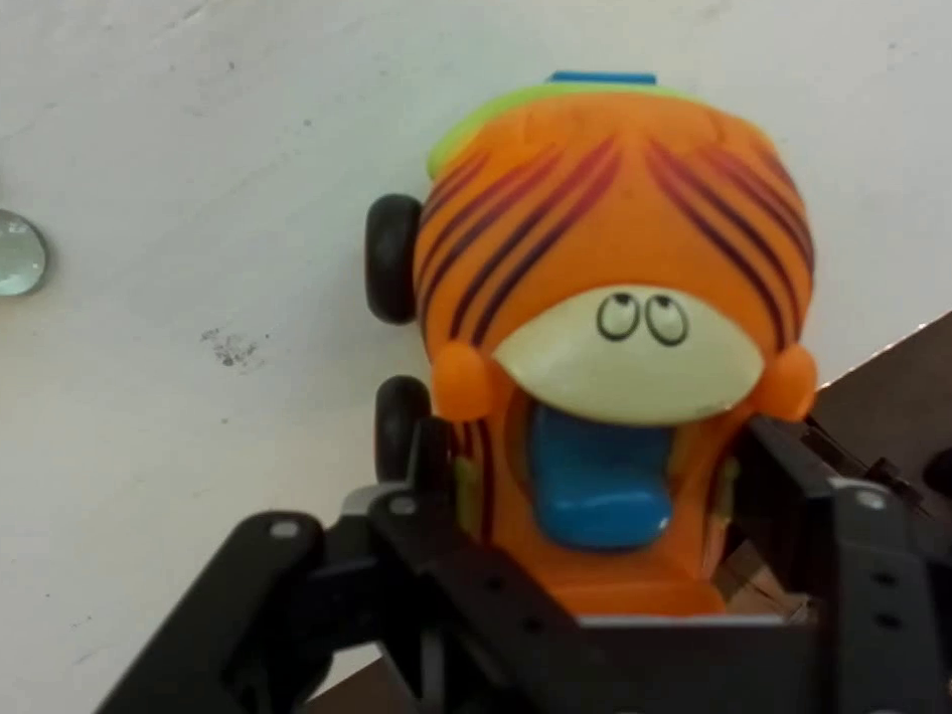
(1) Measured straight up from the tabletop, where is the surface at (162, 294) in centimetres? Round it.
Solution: about 0 cm
